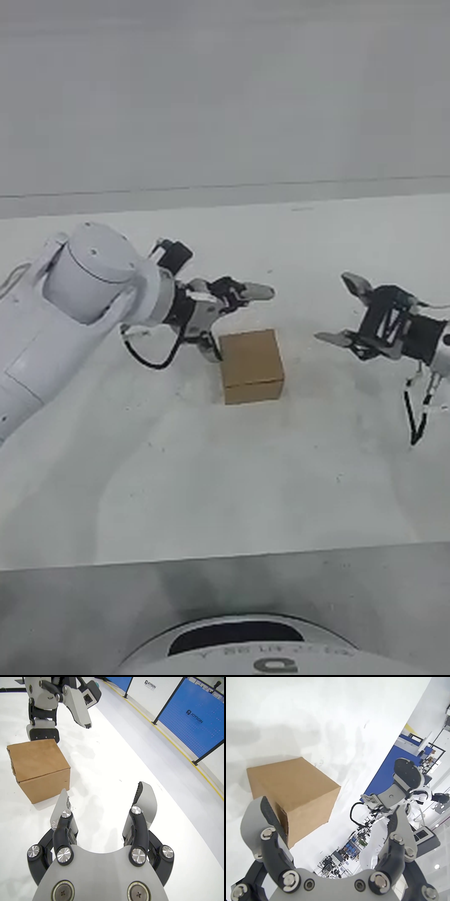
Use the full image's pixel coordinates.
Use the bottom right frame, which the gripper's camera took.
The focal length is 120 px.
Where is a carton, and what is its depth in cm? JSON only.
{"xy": [295, 791], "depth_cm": 12.8}
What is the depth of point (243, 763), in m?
0.13
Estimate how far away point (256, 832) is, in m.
0.08
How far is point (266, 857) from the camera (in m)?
0.07
